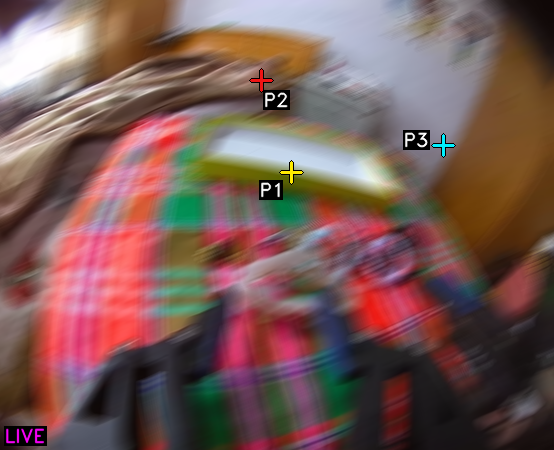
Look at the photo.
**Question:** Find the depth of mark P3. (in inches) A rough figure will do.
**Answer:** 38 inches.

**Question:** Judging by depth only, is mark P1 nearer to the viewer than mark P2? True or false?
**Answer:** True.

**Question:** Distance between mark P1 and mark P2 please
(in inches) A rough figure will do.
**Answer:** 30 inches.

